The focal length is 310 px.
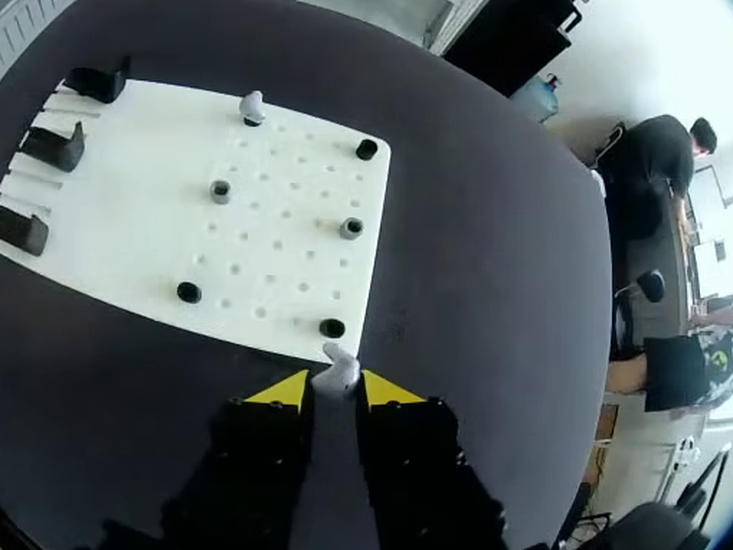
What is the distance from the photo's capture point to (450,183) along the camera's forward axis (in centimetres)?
23.5

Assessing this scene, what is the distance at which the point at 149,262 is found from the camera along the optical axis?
14.0 cm

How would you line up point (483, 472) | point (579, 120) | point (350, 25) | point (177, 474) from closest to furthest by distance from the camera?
point (177, 474), point (483, 472), point (350, 25), point (579, 120)

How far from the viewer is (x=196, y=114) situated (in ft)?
0.532

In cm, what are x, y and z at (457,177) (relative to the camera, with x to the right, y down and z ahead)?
(7.7, -8.1, 23.9)

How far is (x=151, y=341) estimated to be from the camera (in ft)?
0.454

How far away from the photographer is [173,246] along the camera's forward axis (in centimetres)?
14.7

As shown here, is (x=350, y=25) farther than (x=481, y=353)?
Yes

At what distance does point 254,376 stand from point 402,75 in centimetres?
28.1

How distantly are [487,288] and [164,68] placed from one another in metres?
0.319

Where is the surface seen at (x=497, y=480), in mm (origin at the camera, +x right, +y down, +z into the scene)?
(120, 182, 207)

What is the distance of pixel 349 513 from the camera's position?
0.160m

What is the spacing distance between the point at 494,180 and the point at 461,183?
0.045 metres

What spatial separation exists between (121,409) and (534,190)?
399 millimetres

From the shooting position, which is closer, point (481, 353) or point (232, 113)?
point (232, 113)

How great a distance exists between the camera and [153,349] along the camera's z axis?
13.8 cm

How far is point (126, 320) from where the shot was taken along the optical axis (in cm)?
13.4

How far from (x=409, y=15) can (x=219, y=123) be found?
5.571ft

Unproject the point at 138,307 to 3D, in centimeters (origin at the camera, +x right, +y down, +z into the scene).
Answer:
(-12.6, 1.9, 13.4)

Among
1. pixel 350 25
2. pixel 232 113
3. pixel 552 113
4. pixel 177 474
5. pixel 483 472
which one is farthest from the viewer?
pixel 552 113

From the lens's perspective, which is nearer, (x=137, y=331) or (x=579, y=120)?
(x=137, y=331)

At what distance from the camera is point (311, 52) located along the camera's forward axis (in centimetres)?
21.3

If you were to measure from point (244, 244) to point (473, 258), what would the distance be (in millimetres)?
167
